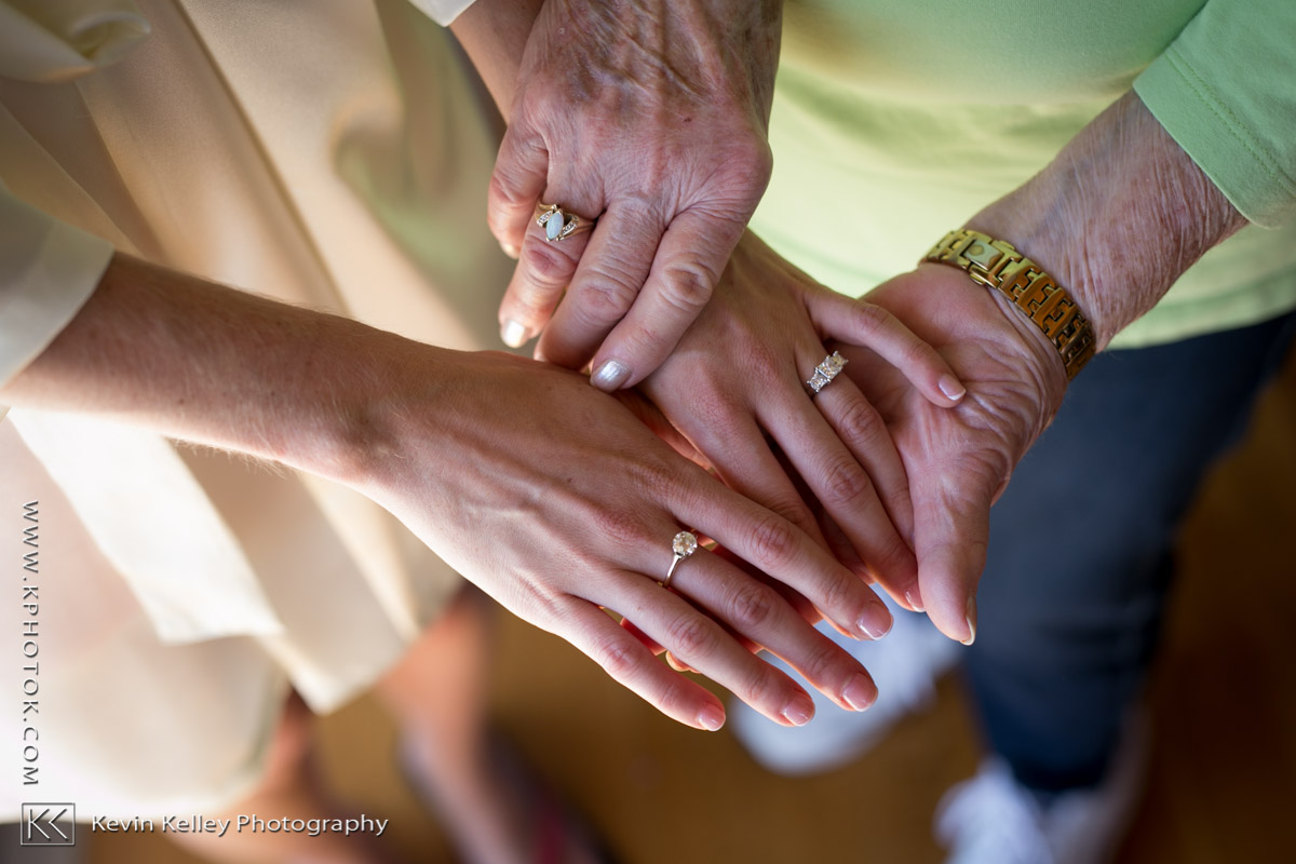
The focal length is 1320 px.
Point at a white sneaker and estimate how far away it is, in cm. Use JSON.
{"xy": [842, 727], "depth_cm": 82.4}
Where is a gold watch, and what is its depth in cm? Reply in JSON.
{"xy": [1022, 291], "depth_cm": 49.6}
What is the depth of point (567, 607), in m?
0.470
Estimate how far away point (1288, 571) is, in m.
0.896
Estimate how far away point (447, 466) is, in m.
0.462
